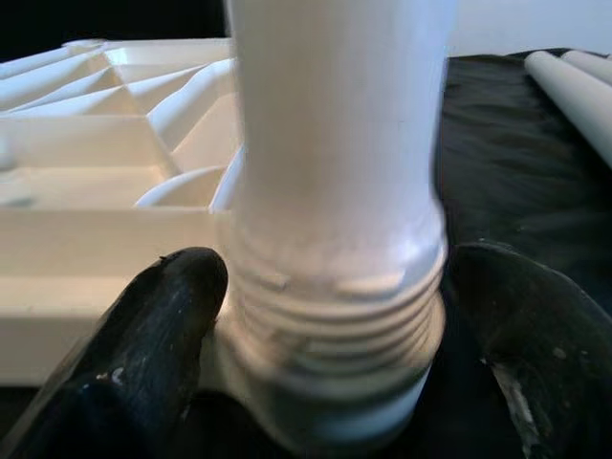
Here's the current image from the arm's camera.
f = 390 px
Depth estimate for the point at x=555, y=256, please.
17.6 cm
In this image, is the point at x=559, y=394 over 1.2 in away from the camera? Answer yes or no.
yes
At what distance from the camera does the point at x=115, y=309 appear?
6.8 cm
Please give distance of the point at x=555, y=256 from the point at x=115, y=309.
18.3 cm
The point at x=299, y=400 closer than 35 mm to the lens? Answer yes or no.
no
